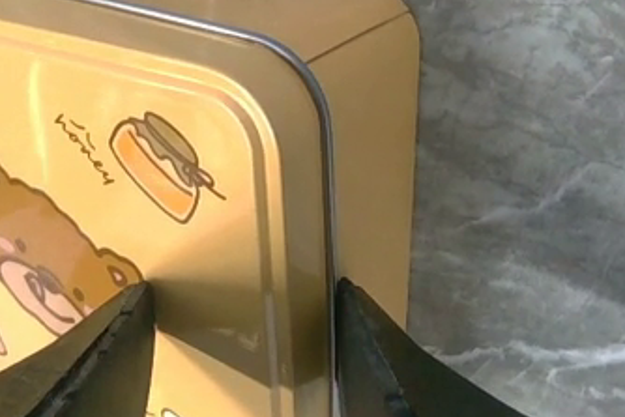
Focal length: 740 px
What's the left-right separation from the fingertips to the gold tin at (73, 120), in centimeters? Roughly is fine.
3 centimeters left.
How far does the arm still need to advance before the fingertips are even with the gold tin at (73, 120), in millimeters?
The gold tin at (73, 120): 16 millimeters.
